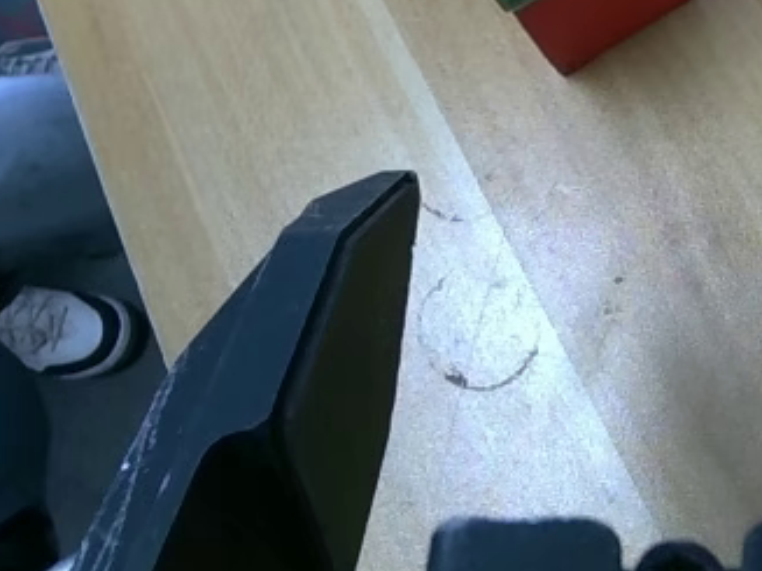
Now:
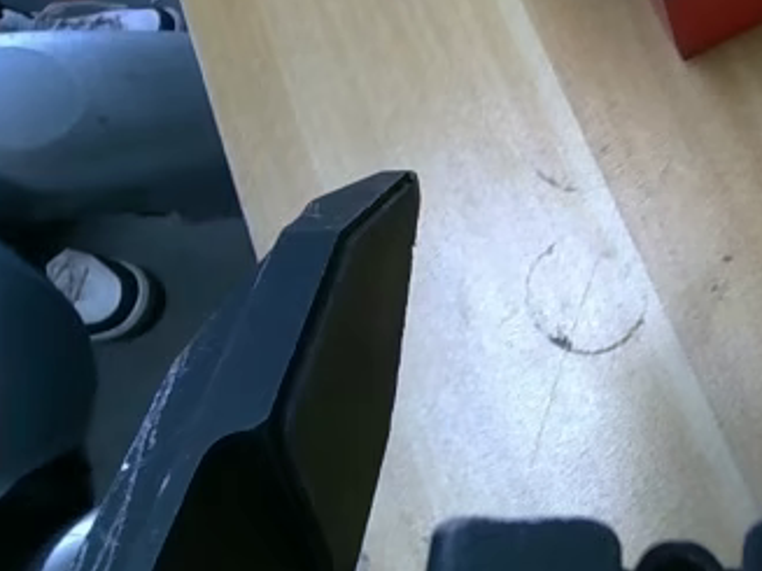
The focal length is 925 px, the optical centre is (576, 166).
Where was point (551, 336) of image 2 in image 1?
[445, 374]
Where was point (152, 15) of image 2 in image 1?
hidden
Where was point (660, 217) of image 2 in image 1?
[549, 242]
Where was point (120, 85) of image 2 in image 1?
[46, 131]
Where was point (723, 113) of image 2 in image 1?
[606, 127]
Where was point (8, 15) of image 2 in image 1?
out of view
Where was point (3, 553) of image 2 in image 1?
out of view
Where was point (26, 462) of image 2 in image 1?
out of view
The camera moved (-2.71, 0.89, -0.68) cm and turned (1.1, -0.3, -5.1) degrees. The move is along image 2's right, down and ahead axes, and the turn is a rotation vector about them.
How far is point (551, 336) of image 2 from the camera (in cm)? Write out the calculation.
In image 1: (445, 374)
Lens distortion: small
Corrected for the turn = (445, 374) rotated by (-1.1, 0.3, 5.1) degrees = (431, 380)
Disparity in x = 431 - 551 = -120 px
Pixels from centre = 431 - 576 = -145 px
Depth = (focal length · move right - pixels from centre · move ahead) / disparity = (925 · (-2.71) - (-145) · (-0.68)) / (-120) = (-2506.75 - 98.6) / (-120) = -2605.35 / (-120) = 21.7 cm
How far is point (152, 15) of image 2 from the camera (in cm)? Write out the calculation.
In image 1: hidden, so can't triangulate
Depth ≈ 125.4 cm
